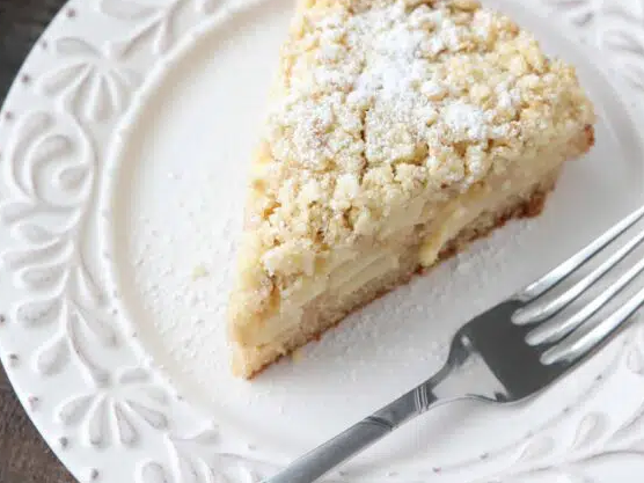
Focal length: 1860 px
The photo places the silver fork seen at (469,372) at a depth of 43.9 centimetres.
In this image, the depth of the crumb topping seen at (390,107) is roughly 44.9 centimetres.
